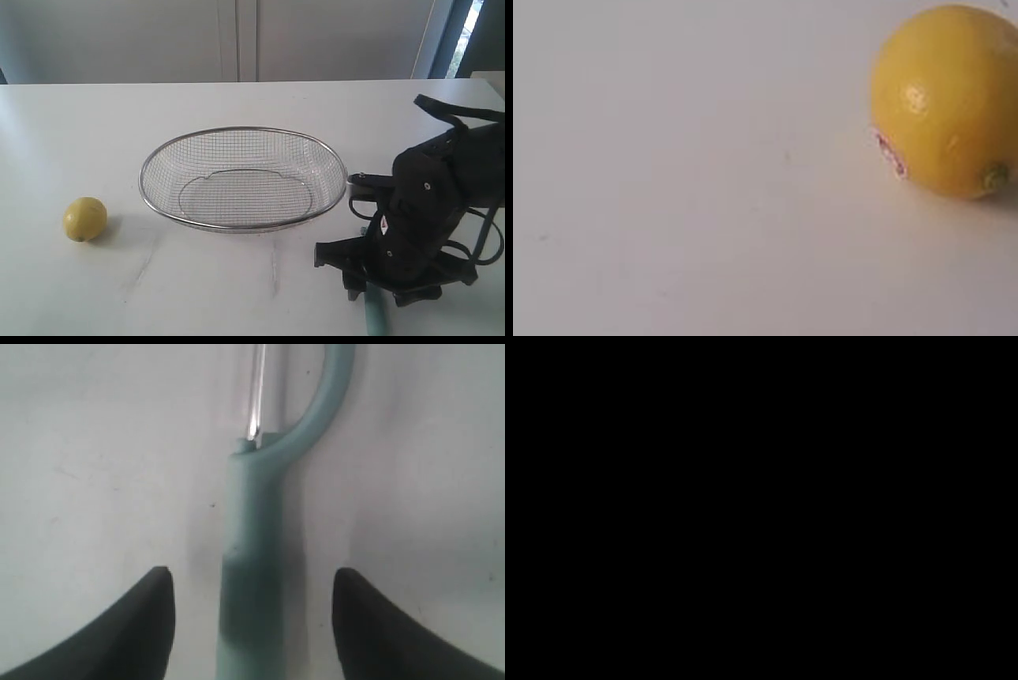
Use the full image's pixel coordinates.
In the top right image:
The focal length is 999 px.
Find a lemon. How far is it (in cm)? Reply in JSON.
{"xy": [963, 102], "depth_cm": 28.7}
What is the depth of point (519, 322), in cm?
29.6
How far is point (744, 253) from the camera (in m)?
0.31
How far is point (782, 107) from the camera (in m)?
0.36
